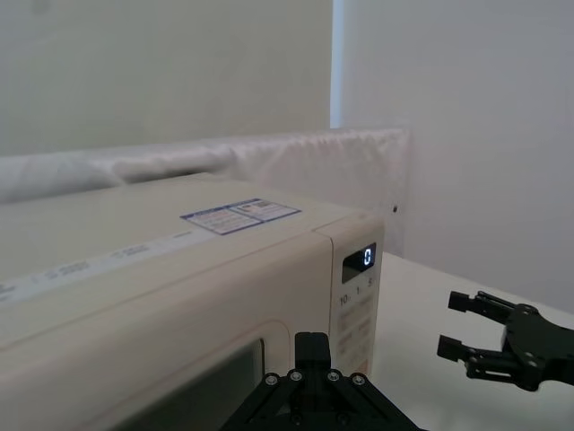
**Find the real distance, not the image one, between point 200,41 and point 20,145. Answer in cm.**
Around 32.8 cm.

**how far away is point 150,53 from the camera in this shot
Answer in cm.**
Around 55.4 cm.

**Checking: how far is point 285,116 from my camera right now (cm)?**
Around 81.6 cm.

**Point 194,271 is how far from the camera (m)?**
Around 0.210 m.

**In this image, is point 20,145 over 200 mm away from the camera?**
Yes.

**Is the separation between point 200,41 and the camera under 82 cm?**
Yes.

